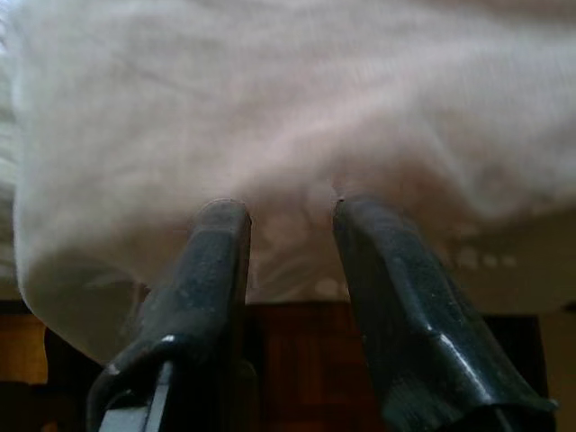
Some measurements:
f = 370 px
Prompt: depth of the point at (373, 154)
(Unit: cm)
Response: About 10.6 cm

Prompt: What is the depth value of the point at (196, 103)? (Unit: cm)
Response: About 11.4 cm

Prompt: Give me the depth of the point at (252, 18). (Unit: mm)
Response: About 109 mm

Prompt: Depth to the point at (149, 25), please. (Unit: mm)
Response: About 113 mm

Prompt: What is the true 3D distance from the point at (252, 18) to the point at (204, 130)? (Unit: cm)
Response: About 3.7 cm

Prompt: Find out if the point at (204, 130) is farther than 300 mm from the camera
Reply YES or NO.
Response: NO

